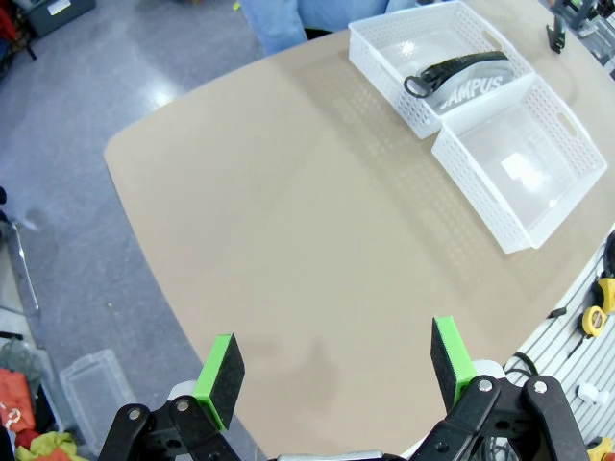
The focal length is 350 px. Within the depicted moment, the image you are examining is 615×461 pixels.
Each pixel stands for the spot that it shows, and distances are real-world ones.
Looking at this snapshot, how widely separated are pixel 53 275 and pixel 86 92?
102.1 cm

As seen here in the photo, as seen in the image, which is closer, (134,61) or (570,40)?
(570,40)

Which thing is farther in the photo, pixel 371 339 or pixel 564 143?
pixel 564 143

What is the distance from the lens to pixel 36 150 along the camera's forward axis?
142.5cm

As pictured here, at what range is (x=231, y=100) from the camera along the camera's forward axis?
50.1cm

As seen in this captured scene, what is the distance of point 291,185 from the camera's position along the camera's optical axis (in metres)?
0.466

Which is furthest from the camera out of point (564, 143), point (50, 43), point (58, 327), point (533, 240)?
point (50, 43)

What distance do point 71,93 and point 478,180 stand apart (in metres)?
2.069

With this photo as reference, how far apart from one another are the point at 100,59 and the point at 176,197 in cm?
188.0

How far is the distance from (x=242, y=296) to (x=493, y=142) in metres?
0.464

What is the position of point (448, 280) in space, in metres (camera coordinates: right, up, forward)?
(0.187, -0.060, 0.443)

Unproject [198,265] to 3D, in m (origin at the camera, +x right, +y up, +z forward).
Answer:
(-0.140, -0.037, 0.425)

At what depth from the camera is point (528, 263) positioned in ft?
1.507

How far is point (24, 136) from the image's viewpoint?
4.739ft

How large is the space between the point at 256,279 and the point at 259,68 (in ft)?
1.123

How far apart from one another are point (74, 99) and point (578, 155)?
85.58 inches

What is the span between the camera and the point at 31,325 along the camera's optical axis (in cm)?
117.2

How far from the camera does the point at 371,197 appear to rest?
470 mm

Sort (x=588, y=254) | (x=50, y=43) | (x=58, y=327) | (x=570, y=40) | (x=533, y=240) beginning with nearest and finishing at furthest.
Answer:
(x=533, y=240) < (x=588, y=254) < (x=570, y=40) < (x=58, y=327) < (x=50, y=43)

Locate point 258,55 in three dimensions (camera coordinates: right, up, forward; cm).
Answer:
(-27.6, 97.2, 168.7)

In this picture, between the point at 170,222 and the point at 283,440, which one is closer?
the point at 283,440

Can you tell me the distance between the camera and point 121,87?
156.7 centimetres

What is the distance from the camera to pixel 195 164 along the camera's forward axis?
465 millimetres
